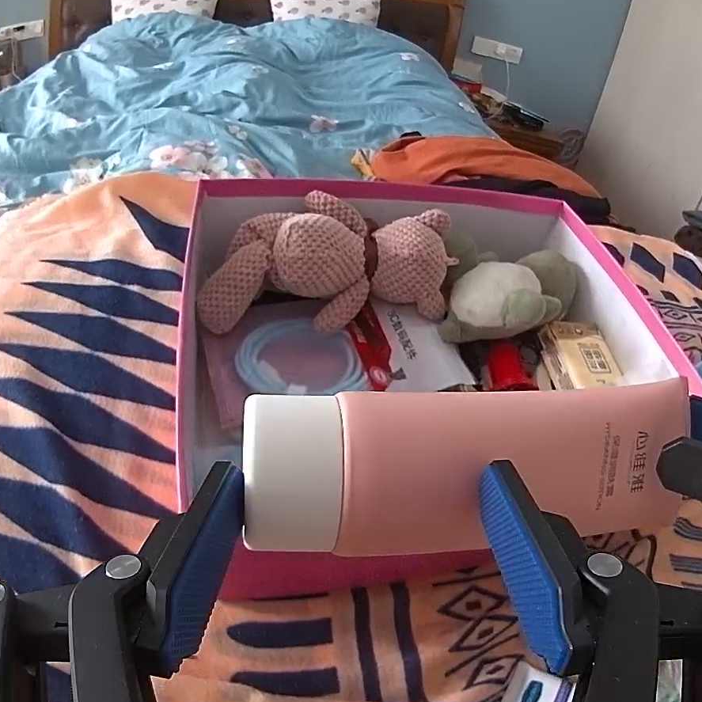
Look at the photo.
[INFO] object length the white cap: 1.5 inches.
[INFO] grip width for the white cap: 0.9 inches.
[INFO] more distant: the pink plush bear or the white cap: The pink plush bear.
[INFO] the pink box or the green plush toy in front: The green plush toy.
